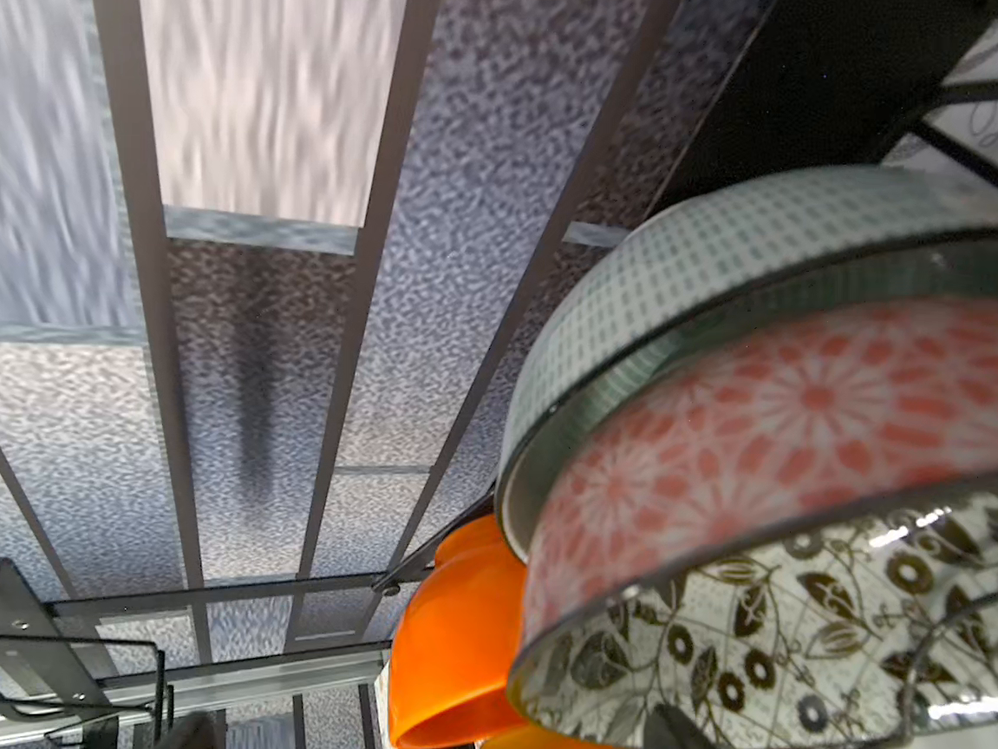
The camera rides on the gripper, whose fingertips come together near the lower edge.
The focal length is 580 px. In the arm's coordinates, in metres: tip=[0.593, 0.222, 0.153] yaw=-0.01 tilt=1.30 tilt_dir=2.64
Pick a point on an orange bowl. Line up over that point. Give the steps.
Orange bowl: pixel (455, 638)
Going straight down, the gripper lands at: (962, 655)
Offset right in the image ~ -0.081 m
Offset up in the image ~ -0.015 m (as if seen from straight overhead; perspective puts the point's pixel above the landing spot)
Image right, in the arm's axes = (cos(yaw), sin(yaw)) = (cos(-0.01), sin(-0.01)) = (1.000, -0.010)
Image up, in the arm's axes = (-sin(yaw), cos(yaw)) = (0.010, 1.000)
Move = offset right * image right + offset up * image up = -0.081 * (1.000, -0.010) + (-0.015) * (0.010, 1.000) = (-0.081, -0.014) m
Target = tip + move = (0.593, 0.222) + (-0.081, -0.014) = (0.512, 0.208) m
Distance to move = sqrt((-0.081)**2 + (-0.014)**2) = 0.082 m
Already lined up (within 0.02 m)? 0.082 >= 0.02, so no
